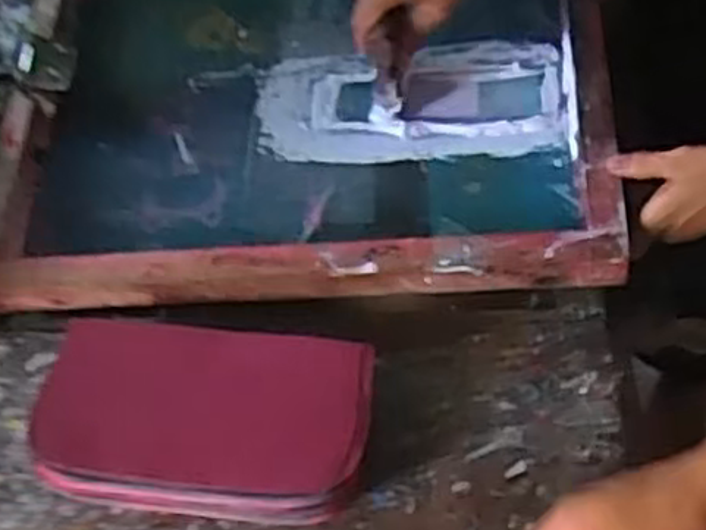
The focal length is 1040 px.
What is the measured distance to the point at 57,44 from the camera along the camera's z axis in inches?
40.35

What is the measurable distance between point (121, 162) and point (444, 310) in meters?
0.343

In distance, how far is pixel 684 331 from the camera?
1.003 meters

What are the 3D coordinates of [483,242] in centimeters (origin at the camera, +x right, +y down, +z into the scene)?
(10.4, -1.7, 82.3)

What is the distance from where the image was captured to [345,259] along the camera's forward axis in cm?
84.4

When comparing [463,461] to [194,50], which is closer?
[463,461]

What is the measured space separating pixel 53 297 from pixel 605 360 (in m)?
0.464

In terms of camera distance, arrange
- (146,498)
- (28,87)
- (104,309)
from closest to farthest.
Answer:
(146,498), (104,309), (28,87)

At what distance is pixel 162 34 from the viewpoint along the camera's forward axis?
41.48 inches

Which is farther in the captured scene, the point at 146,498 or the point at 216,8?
the point at 216,8

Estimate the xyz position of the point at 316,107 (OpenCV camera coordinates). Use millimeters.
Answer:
(-34, -148, 1001)

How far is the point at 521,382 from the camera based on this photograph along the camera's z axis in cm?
82.7

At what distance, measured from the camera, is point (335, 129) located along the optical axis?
0.980m

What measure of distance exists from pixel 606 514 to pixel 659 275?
1.570 feet

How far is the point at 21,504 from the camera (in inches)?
32.13

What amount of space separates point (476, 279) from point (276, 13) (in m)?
0.382

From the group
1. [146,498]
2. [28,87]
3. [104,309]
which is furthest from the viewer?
[28,87]

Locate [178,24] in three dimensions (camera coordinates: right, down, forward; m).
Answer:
(-0.173, -0.239, 1.064)

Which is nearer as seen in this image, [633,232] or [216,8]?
[633,232]

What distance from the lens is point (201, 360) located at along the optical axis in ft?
2.597

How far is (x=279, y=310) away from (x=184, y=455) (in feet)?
0.598

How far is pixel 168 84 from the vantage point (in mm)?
1026
